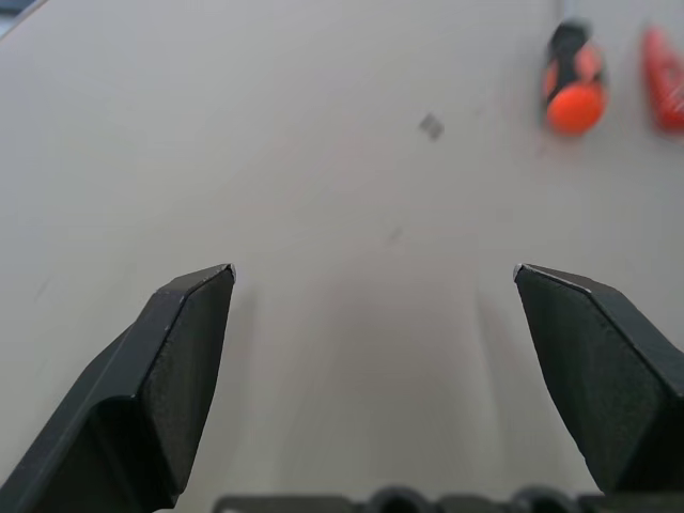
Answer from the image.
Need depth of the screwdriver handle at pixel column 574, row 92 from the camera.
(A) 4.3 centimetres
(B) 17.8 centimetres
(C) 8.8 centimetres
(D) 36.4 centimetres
B
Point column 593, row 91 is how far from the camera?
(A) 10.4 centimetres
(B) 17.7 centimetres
B
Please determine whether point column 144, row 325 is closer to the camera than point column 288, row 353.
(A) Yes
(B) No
A
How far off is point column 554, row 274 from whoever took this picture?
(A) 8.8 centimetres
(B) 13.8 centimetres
A
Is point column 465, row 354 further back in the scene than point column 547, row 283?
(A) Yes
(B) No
A
